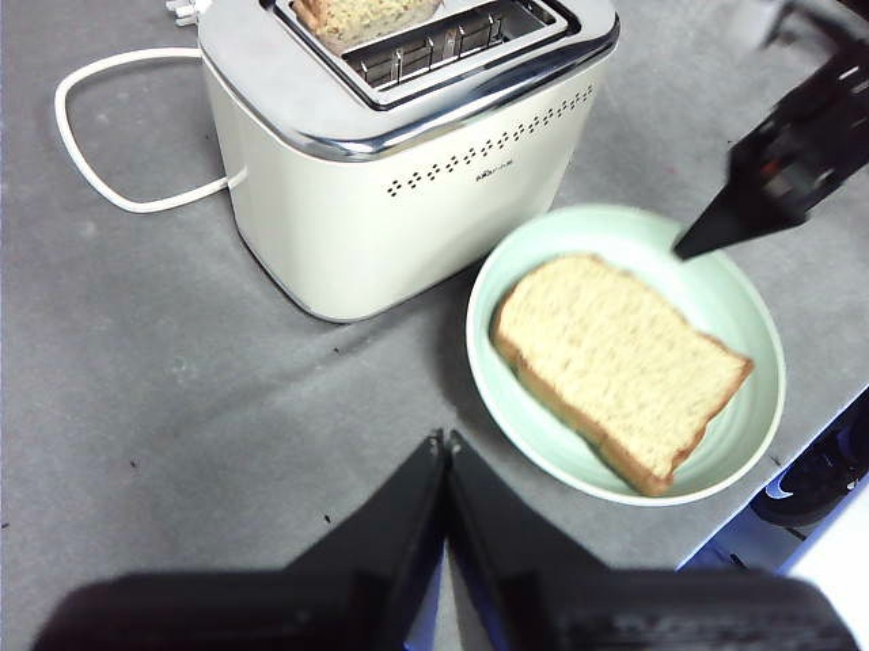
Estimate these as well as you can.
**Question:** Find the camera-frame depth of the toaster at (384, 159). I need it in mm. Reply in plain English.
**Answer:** Looking through the camera, the toaster at (384, 159) is about 312 millimetres away.

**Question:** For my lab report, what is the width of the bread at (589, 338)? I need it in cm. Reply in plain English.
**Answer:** The bread at (589, 338) has a width of 15.3 centimetres.

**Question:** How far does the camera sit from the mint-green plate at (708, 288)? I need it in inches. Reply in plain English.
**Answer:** The distance between the lens and the mint-green plate at (708, 288) is 17.3 inches.

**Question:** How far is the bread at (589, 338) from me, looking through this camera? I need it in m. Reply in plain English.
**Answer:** The distance from the camera to the bread at (589, 338) is 0.412 metres.

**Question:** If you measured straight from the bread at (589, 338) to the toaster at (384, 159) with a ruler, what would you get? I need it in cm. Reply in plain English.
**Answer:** Measured point to point, the bread at (589, 338) and the toaster at (384, 159) are 18.7 centimetres apart.

